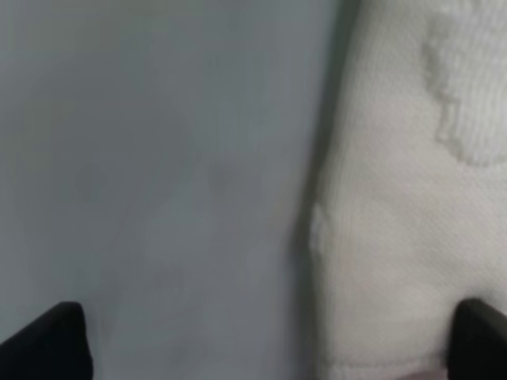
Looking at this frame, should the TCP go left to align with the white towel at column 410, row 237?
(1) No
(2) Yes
(1)
